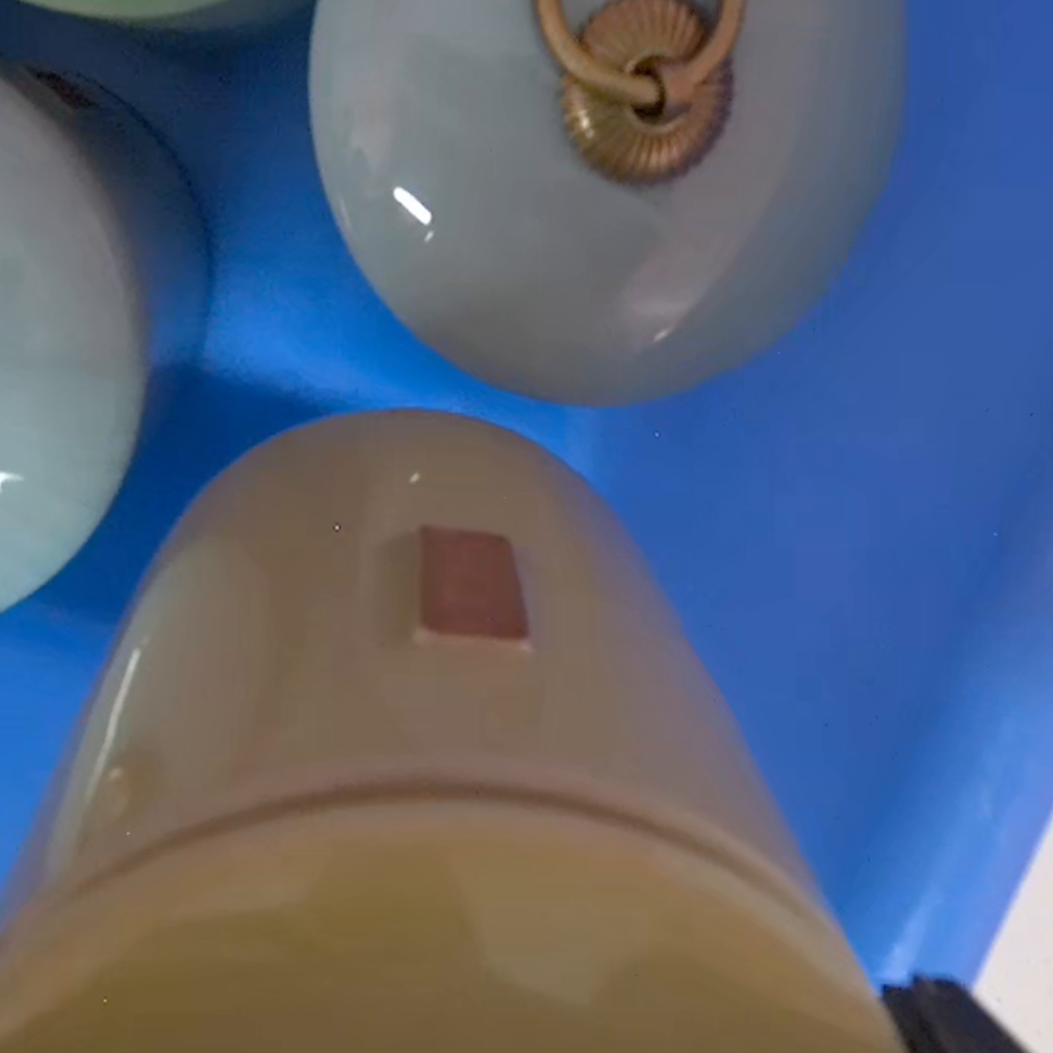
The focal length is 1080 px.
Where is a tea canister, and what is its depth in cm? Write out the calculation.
Pixel: (610, 5)
Edges: (312, 67), (902, 67)
Size in the image = 902 − 312 = 590 px
Actual size ≈ 7.6 cm
Depth = focal length × actual size / size in the image = 1080 × 7.6 / 590 = 13.9 cm
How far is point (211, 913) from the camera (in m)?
0.07
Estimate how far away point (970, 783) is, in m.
0.13
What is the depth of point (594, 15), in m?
0.13
